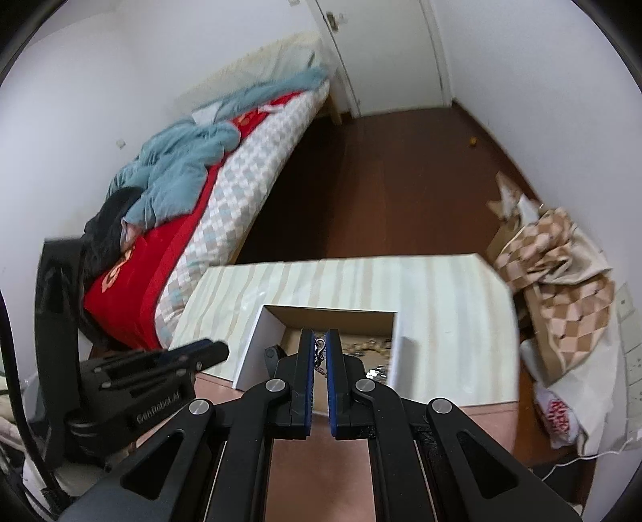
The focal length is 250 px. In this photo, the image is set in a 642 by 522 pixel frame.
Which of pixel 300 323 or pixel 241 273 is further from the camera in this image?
pixel 241 273

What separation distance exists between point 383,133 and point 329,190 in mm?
754

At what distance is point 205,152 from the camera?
2.423 feet

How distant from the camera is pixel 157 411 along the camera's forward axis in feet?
0.309

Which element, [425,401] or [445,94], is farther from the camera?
[445,94]

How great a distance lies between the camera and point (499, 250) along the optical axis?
0.608 meters

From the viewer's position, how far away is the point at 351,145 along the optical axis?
1577 mm

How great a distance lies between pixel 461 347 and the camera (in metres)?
0.265

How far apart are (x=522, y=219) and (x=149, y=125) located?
2861 millimetres

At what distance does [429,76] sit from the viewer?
1422 millimetres

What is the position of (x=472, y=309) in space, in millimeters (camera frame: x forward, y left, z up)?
(283, -204, -49)

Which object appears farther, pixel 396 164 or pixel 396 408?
pixel 396 164

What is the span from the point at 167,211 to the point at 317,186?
91.8cm

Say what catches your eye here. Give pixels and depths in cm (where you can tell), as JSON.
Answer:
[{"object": "box", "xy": [257, 345], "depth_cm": 30.9}, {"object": "silver chain bracelet", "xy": [320, 353]}]

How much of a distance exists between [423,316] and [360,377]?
25.6 cm

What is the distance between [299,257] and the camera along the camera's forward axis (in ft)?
3.582

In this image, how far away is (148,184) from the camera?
863mm

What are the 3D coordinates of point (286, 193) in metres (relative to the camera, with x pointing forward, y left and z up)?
(1.439, 0.198, 0.479)
